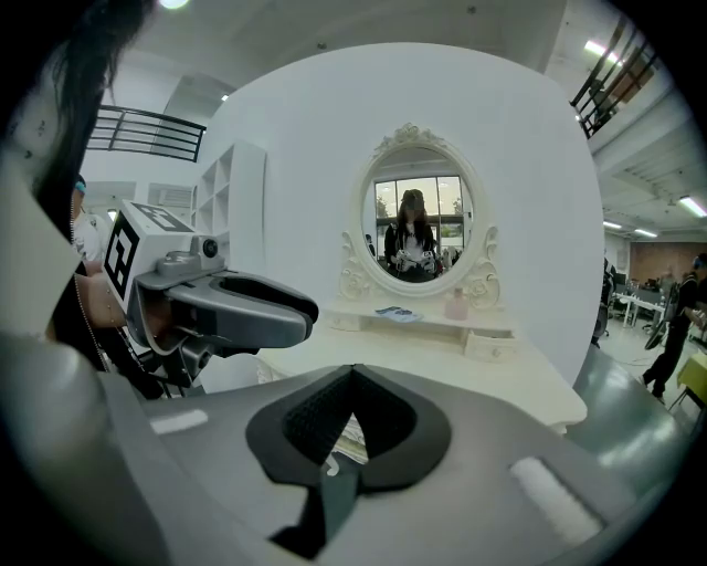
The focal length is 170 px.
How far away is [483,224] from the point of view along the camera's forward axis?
0.49 m

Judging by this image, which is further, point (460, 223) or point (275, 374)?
point (460, 223)

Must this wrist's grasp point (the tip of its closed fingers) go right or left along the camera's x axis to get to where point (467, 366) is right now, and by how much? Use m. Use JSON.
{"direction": "right", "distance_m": 0.318}

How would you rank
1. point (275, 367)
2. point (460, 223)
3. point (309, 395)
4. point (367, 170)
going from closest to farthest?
point (309, 395)
point (275, 367)
point (460, 223)
point (367, 170)

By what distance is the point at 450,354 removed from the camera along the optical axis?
452 mm

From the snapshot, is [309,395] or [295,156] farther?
[295,156]

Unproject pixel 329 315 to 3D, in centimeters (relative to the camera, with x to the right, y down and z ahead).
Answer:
(-10.3, 13.8, 66.9)

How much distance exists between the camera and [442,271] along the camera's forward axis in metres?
0.60

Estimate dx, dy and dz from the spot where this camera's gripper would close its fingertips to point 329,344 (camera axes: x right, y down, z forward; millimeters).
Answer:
(-81, 165, 450)

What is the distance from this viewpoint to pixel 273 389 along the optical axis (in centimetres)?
6.7

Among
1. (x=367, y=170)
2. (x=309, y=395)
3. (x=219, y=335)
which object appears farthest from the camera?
(x=367, y=170)

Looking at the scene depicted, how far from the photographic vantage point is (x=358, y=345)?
54.4cm

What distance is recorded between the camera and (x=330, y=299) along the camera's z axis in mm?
813

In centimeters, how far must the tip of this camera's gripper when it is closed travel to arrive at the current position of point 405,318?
45.3

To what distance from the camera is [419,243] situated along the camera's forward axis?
0.63 m

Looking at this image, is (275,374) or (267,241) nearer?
(275,374)

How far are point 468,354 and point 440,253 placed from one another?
0.37m

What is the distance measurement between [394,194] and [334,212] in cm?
28.8

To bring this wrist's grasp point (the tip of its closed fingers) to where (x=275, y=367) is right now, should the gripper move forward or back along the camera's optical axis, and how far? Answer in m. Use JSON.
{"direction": "forward", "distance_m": 0.327}

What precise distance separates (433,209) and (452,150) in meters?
0.24

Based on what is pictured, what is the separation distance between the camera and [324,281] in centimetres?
82.1

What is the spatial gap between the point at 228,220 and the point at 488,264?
129.5 cm

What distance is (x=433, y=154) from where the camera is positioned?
1.735 ft

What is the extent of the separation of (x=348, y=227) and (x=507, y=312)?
73.3 cm

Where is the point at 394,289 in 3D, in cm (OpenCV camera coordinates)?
(16.0, 2.9, 65.9)

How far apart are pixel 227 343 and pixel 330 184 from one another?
0.83 meters

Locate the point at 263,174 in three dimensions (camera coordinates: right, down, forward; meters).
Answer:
(-0.651, -0.766, 0.981)
